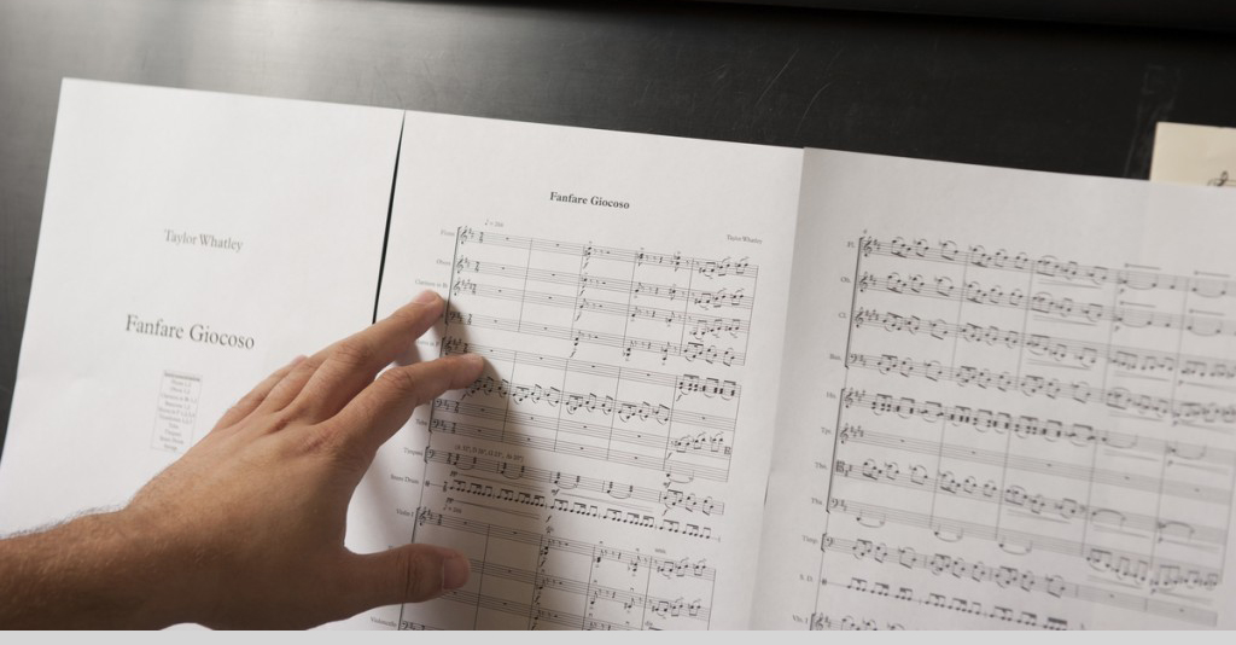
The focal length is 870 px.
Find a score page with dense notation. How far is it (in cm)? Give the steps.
Pixel: (586, 373)
Opposite edges: (571, 626), (601, 132)
Size in the image = √((601 - 571)² + (626 - 132)²) = 495 px
Real size ≈ 25.5 cm
Distance = focal length × real size / size in the image = 870 × 25.5 / 495 = 44.8 cm
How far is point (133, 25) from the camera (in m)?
0.52
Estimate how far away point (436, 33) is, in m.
0.48
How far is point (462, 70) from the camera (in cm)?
47.8
